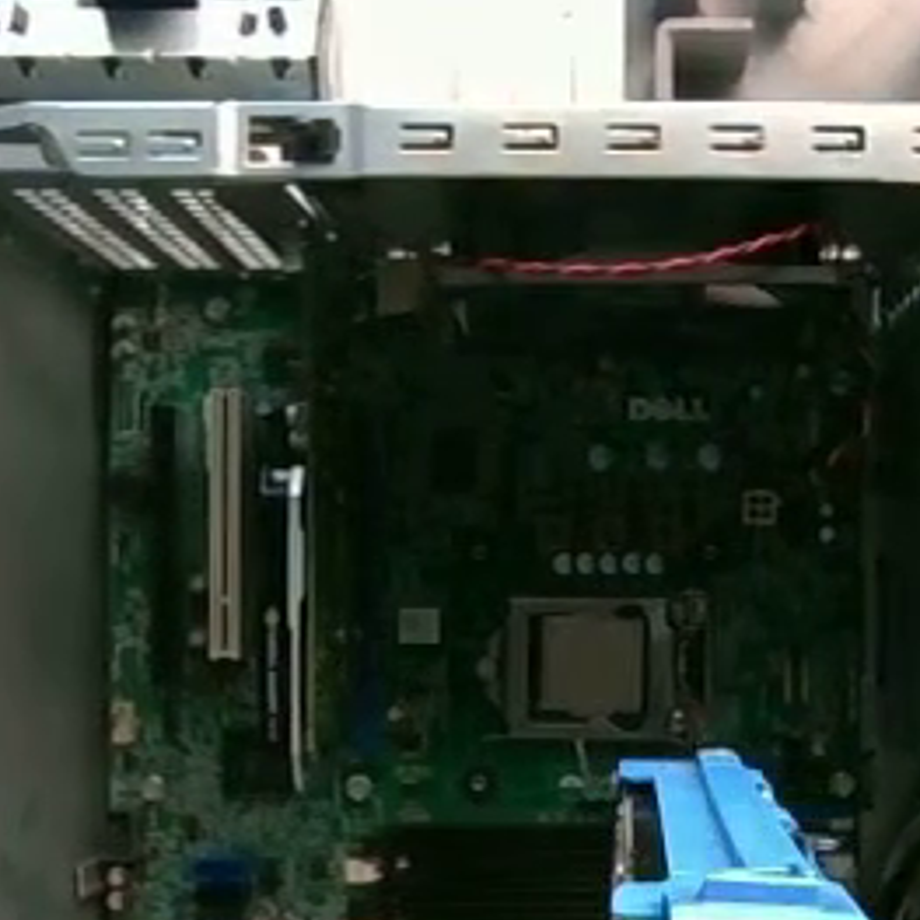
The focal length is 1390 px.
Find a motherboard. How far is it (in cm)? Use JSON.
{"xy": [484, 543], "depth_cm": 44.6}
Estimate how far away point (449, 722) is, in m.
0.447
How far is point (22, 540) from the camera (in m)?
0.385
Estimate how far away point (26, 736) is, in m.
0.388
